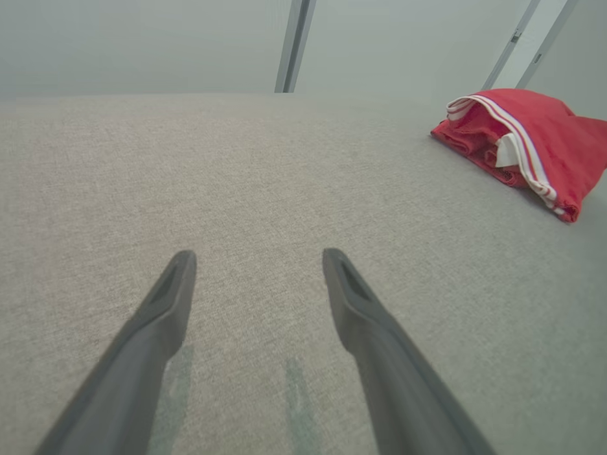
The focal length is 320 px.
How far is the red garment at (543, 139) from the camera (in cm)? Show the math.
Real size ≈ 15.4 cm
Opposite edges: (471, 94), (601, 176)
Apparent size = sqrt((601 - 471)^2 + (176 - 94)^2) = 154 px
Depth = focal length * real size / apparent size = 320 * 15.4 / 154 = 32.0 cm
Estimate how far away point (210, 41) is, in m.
0.63
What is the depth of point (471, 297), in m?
0.20
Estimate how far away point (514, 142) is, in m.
0.31
